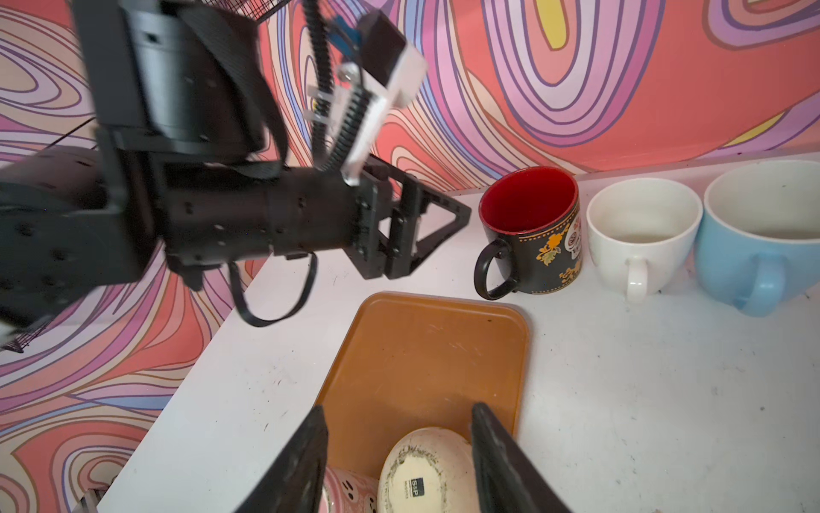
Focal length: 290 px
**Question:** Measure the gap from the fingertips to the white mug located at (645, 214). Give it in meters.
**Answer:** From the end effector fingertips to the white mug located at (645, 214) it is 0.348 m.

